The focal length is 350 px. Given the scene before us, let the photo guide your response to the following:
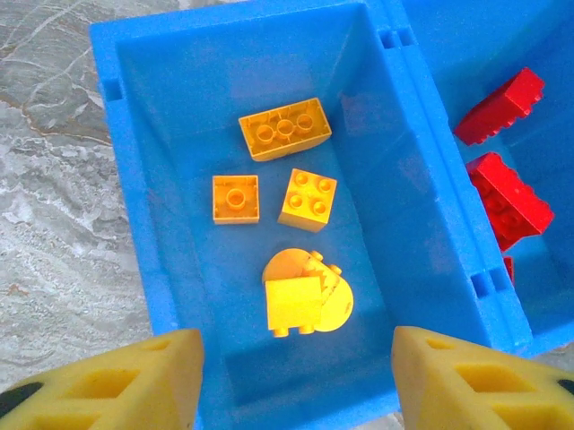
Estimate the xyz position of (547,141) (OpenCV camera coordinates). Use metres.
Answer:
(0.201, -0.058, 0.273)

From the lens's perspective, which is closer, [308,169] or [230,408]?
[230,408]

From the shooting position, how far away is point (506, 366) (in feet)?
0.222

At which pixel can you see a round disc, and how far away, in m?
(341, 305), 0.231 m

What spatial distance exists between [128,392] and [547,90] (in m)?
0.324

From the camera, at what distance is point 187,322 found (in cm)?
16.7

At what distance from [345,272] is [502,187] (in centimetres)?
12.5

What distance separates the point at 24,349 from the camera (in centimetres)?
23.4

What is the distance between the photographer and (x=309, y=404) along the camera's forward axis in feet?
0.724

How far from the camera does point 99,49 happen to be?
6.58 inches

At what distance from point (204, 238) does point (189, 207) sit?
0.026m

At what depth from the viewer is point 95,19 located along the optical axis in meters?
0.290

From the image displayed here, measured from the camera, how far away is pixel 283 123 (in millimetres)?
268

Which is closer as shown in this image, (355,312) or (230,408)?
(230,408)

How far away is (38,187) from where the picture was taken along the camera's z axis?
0.841ft

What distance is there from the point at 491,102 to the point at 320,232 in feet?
0.529

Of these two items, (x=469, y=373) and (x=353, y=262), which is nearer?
(x=469, y=373)

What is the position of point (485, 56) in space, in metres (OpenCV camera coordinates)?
(0.159, -0.130, 0.285)
